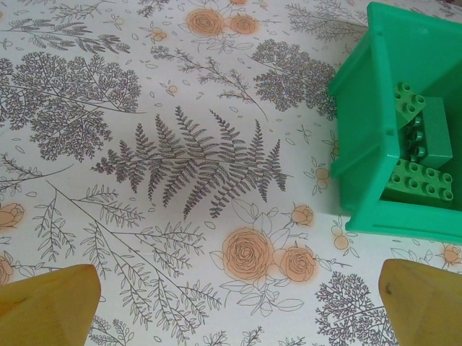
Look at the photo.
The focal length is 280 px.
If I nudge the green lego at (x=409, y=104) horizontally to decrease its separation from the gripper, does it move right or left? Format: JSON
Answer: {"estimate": "left"}
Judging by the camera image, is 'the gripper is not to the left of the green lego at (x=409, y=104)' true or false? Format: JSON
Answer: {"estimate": "false"}
